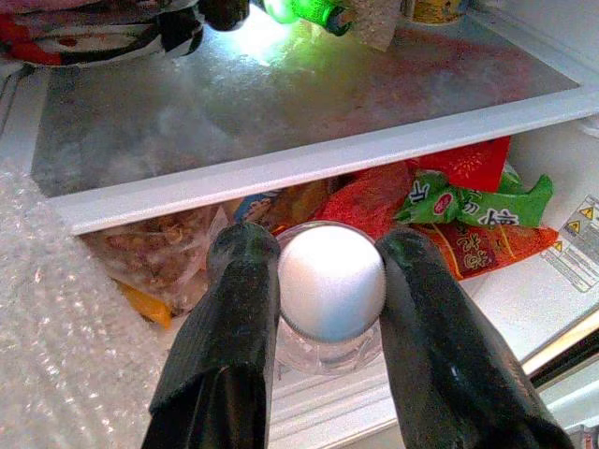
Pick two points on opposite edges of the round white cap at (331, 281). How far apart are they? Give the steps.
Actual size: about 2.8 cm
Opposite edges: (328, 225), (336, 342)
Apparent size = sqrt((336 - 328)^2 + (342 - 225)^2) = 117 px
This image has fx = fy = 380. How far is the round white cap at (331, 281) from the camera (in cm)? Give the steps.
Distance = focal length * actual size / apparent size = 380 * 2.8 / 117 = 9.1 cm
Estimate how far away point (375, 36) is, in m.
0.366
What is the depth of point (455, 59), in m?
0.346
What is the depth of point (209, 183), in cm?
24.1
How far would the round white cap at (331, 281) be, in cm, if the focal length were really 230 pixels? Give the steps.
Distance = focal length * actual size / apparent size = 230 * 2.8 / 117 = 5.5 cm
